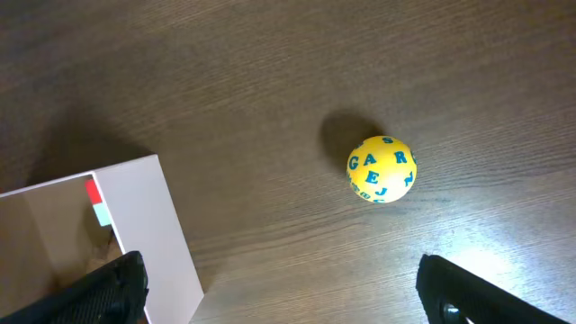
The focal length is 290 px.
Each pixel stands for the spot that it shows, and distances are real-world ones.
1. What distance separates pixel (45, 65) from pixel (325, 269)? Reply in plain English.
Close to 40.4cm.
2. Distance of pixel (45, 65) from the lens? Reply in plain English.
I'd estimate 33.3cm.
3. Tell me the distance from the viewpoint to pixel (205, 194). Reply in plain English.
It's 34.3cm away.
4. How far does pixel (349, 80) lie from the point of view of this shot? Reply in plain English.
31.2cm or so.
